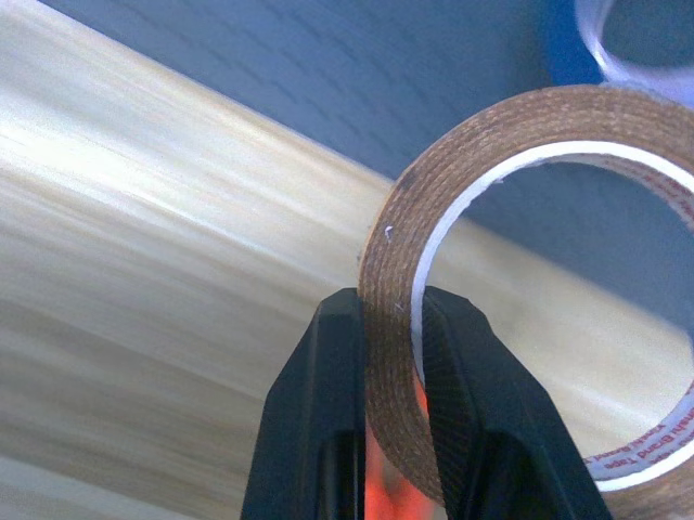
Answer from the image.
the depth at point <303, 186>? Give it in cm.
Looks like 29.0cm.
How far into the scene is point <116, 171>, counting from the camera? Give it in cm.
Maybe 24.8cm.
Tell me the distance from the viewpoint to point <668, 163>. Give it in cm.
Roughly 9.6cm.
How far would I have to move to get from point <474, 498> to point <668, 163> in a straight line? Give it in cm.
Looks like 8.5cm.
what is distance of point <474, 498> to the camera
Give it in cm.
6.4cm from the camera.
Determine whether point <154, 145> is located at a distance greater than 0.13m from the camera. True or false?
True
